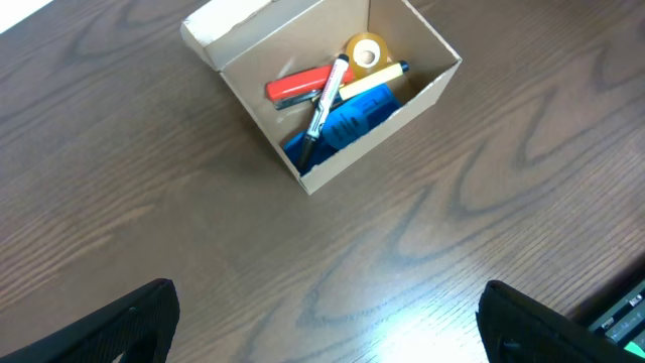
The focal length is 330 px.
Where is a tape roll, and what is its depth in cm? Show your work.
Position in the image: (368, 51)
Edge pixels: (359, 34), (375, 70)
Apparent size = √((375 - 359)² + (70 - 34)²) = 39 px
Actual size ≈ 5.0 cm
Distance = focal length × actual size / apparent size = 330 × 5.0 / 39 = 42.3 cm
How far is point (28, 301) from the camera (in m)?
0.38
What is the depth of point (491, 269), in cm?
35.8
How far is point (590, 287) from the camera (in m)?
0.35
